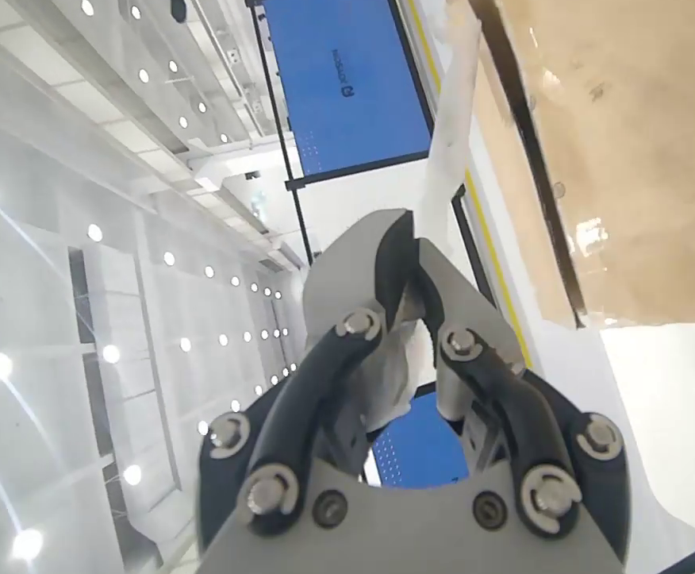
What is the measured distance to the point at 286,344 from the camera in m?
7.827

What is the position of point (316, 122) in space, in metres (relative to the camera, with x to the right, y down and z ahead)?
(-0.212, -1.097, 2.489)

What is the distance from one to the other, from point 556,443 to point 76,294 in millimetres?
5957

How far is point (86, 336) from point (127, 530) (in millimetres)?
2344

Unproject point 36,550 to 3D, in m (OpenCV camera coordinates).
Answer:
(-3.003, 2.539, 4.166)

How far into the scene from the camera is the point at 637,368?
0.438 m

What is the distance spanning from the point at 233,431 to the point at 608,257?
20.1 centimetres

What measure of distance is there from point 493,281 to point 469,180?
2.248 feet

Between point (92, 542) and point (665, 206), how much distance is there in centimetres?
605.5

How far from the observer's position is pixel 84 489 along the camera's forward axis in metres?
4.703

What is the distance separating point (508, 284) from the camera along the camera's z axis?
7.163 feet

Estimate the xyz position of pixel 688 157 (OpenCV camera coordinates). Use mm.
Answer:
(147, -55, 136)

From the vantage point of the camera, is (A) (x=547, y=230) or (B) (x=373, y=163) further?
(B) (x=373, y=163)

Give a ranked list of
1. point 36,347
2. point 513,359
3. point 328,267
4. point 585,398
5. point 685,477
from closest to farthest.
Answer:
point 513,359 < point 328,267 < point 685,477 < point 585,398 < point 36,347

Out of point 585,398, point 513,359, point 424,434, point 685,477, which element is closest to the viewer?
point 513,359

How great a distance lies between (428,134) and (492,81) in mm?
2439

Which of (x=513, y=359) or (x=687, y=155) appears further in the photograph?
(x=687, y=155)

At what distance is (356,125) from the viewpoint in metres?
2.485

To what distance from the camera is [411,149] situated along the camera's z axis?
8.119 ft

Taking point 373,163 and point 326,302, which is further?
point 373,163

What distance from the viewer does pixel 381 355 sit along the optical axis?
96mm

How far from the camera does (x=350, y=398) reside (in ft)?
0.292

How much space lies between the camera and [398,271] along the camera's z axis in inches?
4.57
